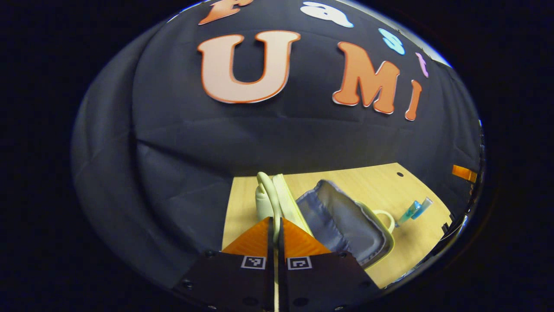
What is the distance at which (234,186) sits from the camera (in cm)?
61.0

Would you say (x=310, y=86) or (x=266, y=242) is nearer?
(x=266, y=242)

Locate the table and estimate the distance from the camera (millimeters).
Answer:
(376,182), 601 millimeters

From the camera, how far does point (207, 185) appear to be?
57.4 centimetres

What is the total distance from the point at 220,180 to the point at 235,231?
29.6cm

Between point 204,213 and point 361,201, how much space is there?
74.6 cm

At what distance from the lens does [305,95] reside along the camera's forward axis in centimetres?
43.6

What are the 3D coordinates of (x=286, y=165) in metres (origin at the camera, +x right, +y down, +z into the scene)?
(0.047, 0.034, 0.630)

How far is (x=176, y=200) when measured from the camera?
49.7 cm

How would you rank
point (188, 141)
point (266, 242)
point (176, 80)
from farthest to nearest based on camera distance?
1. point (188, 141)
2. point (176, 80)
3. point (266, 242)

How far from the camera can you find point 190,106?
0.385m

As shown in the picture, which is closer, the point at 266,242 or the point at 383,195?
the point at 266,242

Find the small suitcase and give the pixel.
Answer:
(346,221)

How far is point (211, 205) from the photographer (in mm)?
595

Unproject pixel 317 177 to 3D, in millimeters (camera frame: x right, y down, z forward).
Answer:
(204, 104, 655)

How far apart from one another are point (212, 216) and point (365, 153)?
2.945 ft

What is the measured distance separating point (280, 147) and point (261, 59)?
0.391m

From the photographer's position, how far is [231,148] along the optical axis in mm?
531

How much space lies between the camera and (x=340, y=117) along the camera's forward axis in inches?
20.00
